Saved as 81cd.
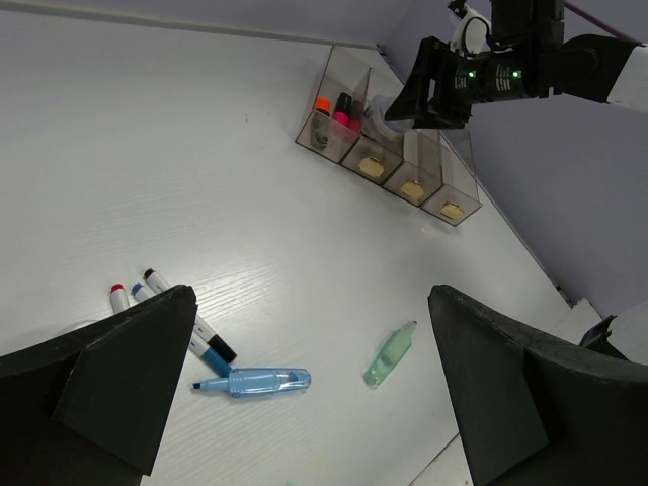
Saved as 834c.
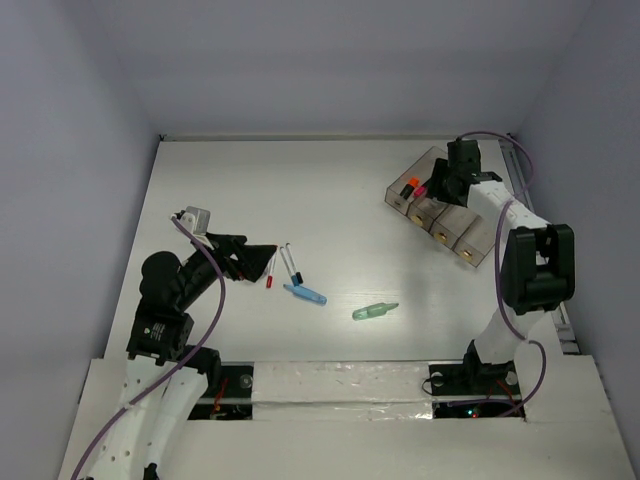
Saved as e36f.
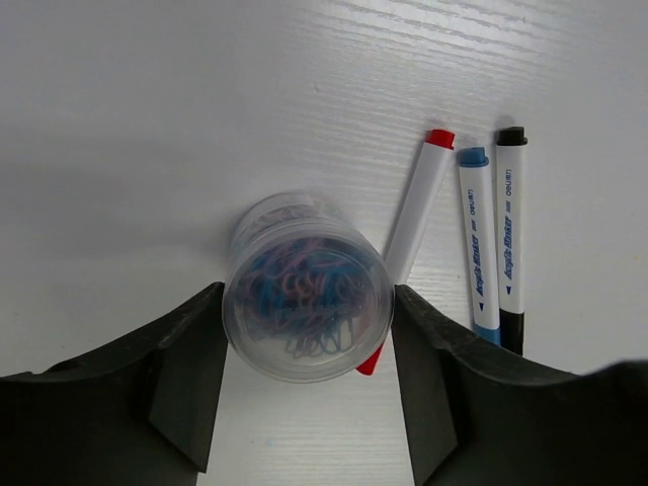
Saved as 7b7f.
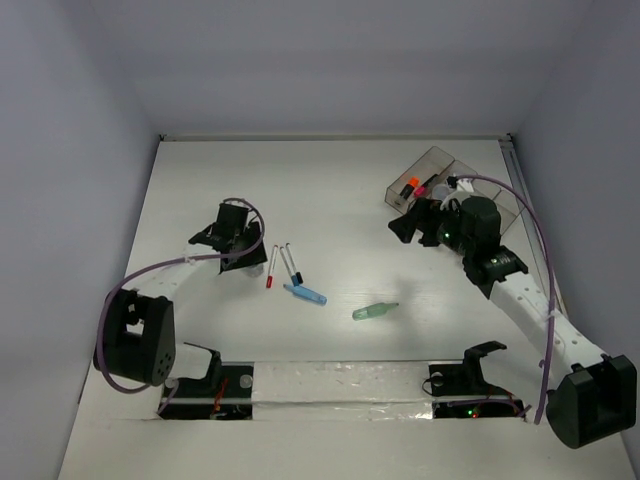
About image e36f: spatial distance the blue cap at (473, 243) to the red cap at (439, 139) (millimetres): 55
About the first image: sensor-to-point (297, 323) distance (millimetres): 448
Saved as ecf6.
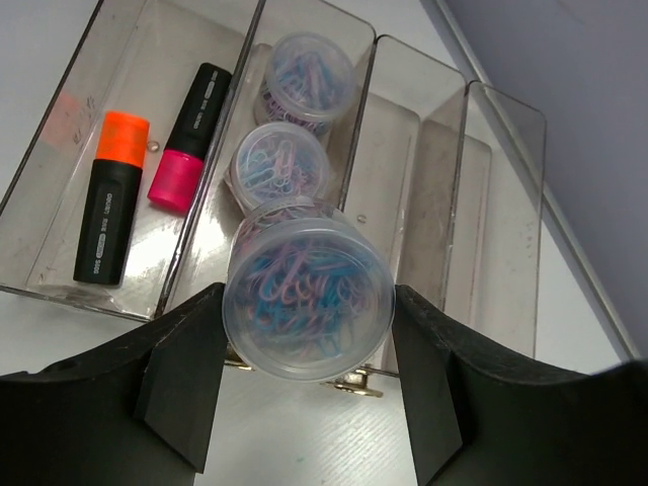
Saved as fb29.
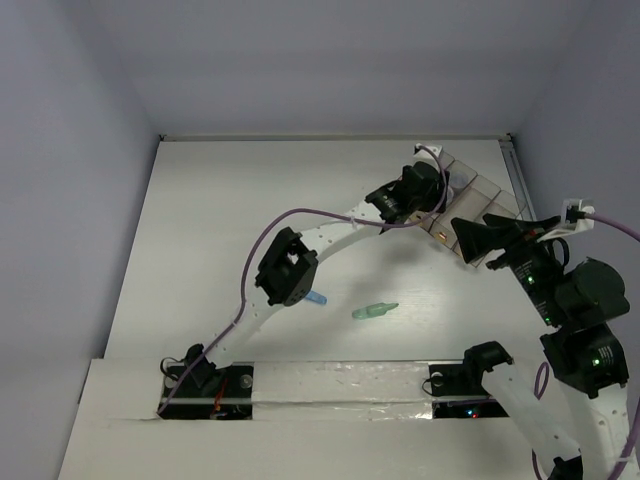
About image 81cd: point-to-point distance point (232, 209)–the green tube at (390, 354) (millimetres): 261
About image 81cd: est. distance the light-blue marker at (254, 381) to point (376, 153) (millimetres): 378
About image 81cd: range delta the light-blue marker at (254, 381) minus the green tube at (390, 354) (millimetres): -99
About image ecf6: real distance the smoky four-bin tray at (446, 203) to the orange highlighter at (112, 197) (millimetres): 215
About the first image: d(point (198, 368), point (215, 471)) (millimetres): 90
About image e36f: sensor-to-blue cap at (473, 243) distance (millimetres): 195
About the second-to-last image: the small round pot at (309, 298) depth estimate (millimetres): 137
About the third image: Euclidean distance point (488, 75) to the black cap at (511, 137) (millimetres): 29
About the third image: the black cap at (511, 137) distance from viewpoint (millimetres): 176
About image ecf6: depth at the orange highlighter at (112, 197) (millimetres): 233
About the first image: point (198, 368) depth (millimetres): 372
